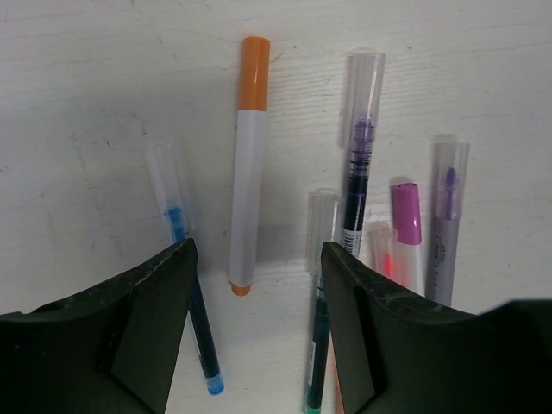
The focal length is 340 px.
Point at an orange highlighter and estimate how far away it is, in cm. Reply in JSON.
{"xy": [255, 47], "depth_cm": 14.6}
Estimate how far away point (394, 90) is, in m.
0.162
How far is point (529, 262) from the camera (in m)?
0.194
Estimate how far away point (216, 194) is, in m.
0.168
